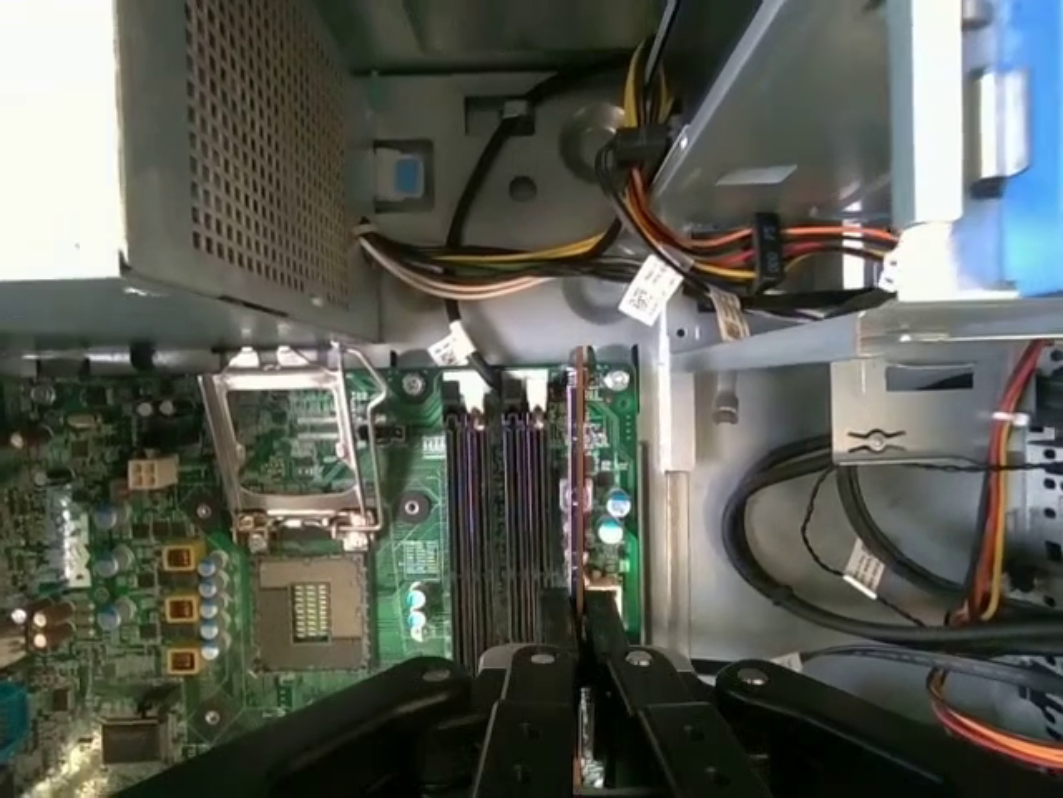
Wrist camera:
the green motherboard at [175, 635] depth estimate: 233 millimeters
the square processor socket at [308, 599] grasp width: 38 millimeters
